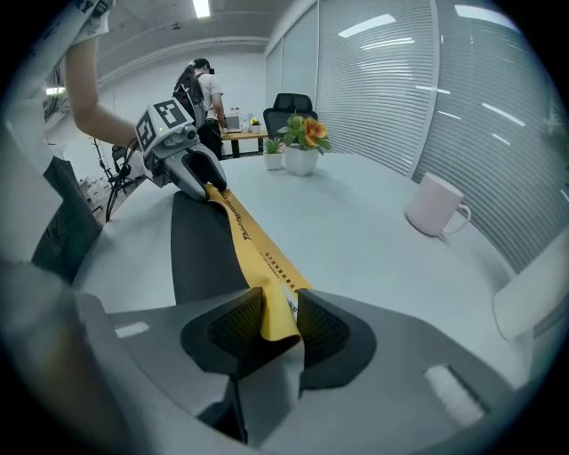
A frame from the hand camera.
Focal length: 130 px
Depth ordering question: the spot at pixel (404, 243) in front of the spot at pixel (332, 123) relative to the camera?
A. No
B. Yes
B

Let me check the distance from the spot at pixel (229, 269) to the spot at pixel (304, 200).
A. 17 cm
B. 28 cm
A

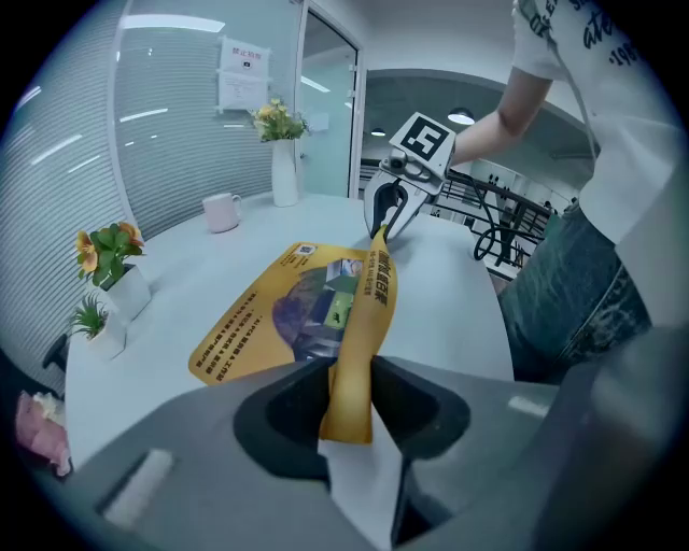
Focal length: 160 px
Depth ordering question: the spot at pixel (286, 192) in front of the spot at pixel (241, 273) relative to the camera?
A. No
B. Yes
A

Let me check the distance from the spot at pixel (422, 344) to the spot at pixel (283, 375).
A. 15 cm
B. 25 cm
A

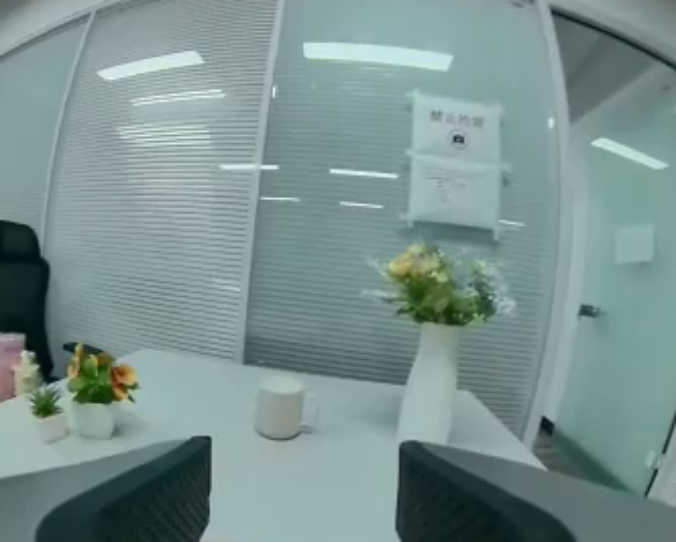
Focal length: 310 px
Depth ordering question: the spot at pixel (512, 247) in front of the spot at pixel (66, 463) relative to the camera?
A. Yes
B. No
B

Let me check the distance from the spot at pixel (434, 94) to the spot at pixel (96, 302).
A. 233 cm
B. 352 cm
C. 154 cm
C

